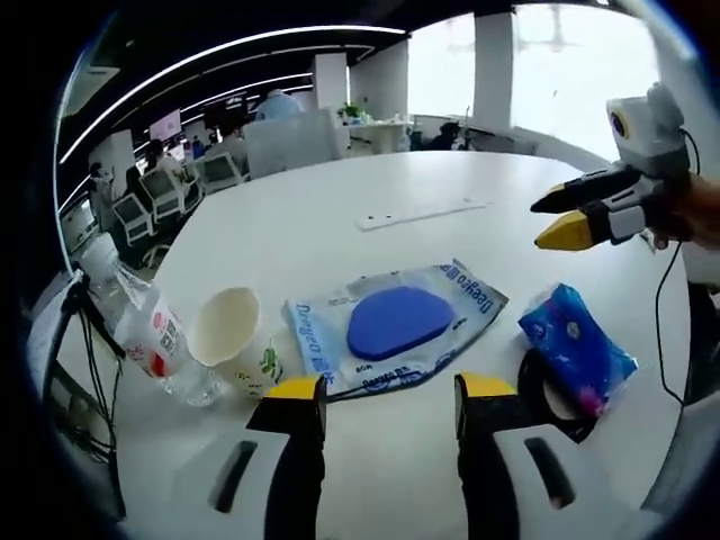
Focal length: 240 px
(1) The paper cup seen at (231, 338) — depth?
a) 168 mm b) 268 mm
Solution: a)
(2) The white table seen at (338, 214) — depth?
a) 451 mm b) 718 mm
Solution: a)
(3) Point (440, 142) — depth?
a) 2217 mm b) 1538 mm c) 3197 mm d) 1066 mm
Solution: a)
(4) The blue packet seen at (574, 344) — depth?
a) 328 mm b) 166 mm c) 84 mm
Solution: b)
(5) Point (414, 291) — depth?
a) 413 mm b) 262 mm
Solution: b)
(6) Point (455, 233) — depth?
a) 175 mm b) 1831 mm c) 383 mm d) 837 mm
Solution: c)
